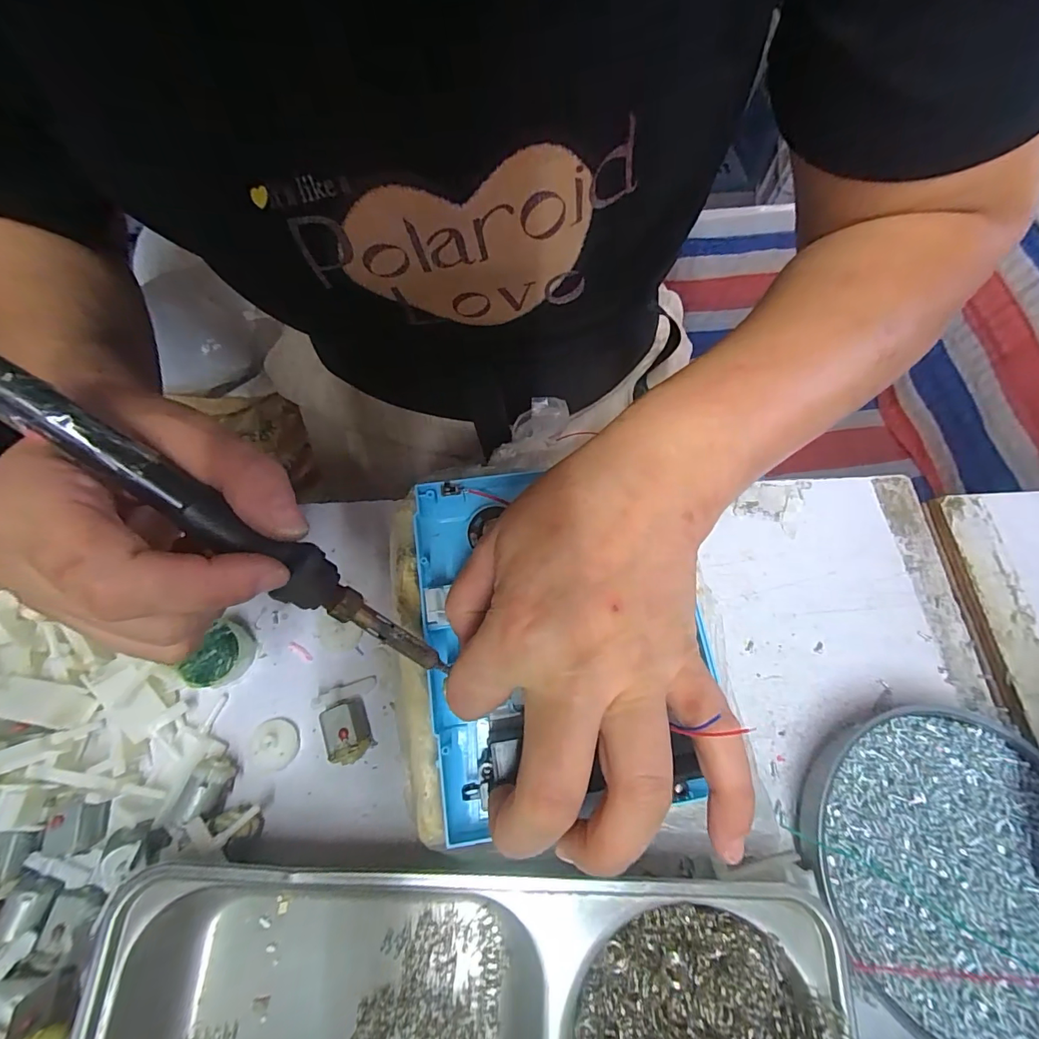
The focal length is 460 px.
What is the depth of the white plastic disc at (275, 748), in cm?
23.2
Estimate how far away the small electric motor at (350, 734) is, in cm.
23.2
